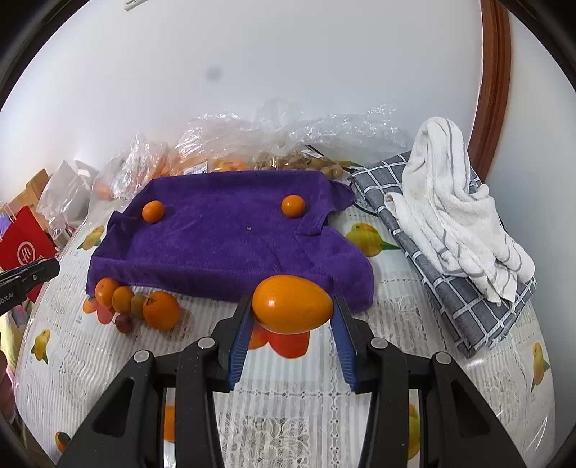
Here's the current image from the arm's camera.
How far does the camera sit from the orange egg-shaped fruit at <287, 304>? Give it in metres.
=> Close to 0.102m.
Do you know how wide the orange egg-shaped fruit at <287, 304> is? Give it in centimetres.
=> The orange egg-shaped fruit at <287, 304>: about 4.0cm.
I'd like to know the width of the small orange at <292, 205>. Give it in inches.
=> 1.3in
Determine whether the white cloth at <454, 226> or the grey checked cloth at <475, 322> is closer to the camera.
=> It looks like the grey checked cloth is nearer.
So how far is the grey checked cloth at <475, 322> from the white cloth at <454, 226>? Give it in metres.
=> About 0.112m apart.
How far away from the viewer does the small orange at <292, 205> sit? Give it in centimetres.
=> Estimated at 29.8cm.
